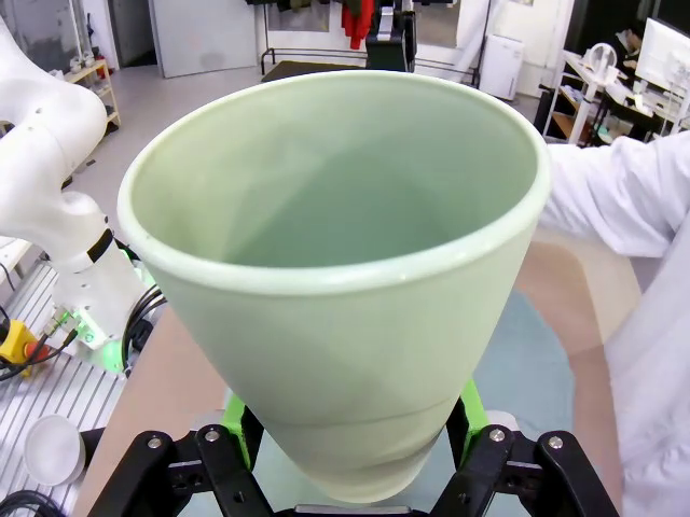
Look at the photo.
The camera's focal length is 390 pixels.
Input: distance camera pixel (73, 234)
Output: 44.7 cm
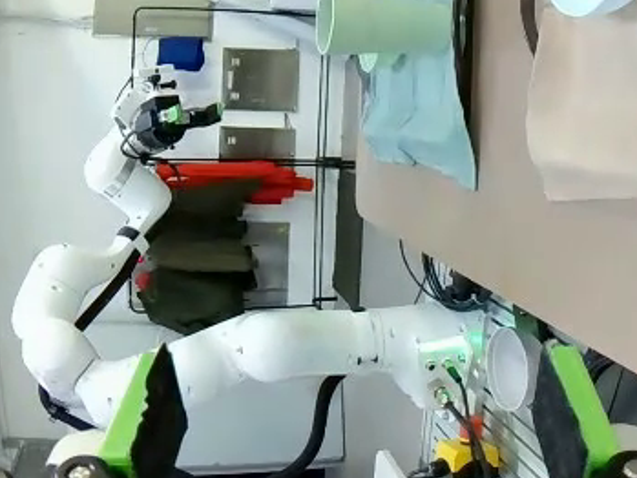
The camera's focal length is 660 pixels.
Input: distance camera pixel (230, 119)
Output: 444.1 cm
